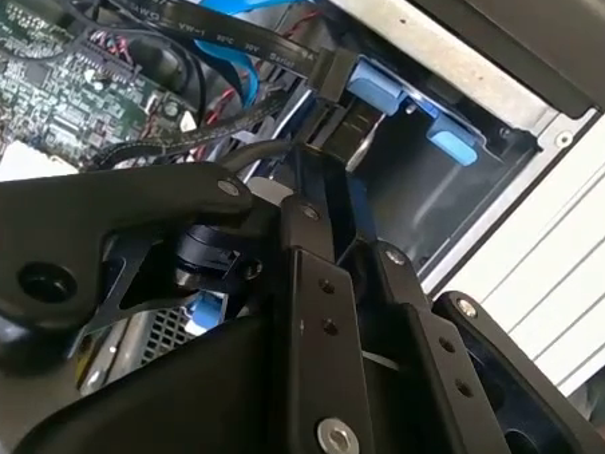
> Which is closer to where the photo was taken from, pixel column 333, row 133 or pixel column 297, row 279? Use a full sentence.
Looking at pixel column 333, row 133 and pixel column 297, row 279, the camera sits closer to pixel column 297, row 279.
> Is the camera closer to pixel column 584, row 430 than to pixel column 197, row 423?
no
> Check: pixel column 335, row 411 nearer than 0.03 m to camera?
no
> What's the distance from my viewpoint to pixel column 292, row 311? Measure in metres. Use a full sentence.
Pixel column 292, row 311 lies at roughly 0.087 m from the camera.
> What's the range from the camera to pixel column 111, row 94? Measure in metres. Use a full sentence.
In this image, the depth of pixel column 111, row 94 is roughly 0.297 m.
